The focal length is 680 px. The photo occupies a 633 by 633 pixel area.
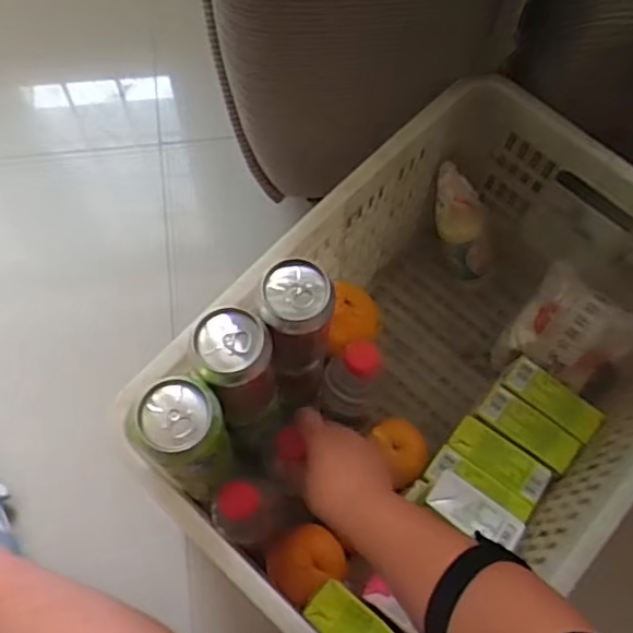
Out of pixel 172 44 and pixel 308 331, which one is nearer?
pixel 308 331

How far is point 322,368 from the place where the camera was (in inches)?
27.74

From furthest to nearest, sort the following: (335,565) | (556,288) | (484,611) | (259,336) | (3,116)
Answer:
(3,116) > (556,288) > (335,565) > (259,336) > (484,611)

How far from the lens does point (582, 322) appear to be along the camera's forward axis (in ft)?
2.598

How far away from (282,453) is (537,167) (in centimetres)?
43.2

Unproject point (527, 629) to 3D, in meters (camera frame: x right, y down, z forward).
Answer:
(0.111, 0.164, 0.356)

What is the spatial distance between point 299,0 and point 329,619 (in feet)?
1.740

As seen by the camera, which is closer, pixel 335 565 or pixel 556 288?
pixel 335 565

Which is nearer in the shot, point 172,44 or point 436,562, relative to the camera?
point 436,562

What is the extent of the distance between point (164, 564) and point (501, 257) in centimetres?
55.4

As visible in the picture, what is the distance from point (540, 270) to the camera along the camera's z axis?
0.840 metres

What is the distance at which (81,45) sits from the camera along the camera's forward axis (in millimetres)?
1193

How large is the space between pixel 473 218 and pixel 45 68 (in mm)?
857

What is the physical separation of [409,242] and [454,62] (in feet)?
0.890

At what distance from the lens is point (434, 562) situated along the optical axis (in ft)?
1.364

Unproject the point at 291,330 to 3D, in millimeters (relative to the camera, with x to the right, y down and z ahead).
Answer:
(-20, 11, 542)

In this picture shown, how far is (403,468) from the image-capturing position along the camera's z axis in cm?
68.7

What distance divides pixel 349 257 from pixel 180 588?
16.45 inches

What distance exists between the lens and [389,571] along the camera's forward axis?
44.9cm

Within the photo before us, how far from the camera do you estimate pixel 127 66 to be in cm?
116.6

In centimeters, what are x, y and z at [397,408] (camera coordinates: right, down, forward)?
(9.9, 11.3, 82.8)

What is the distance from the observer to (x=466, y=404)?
0.804 metres

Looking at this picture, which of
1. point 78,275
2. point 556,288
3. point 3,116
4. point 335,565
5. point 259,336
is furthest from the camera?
point 3,116
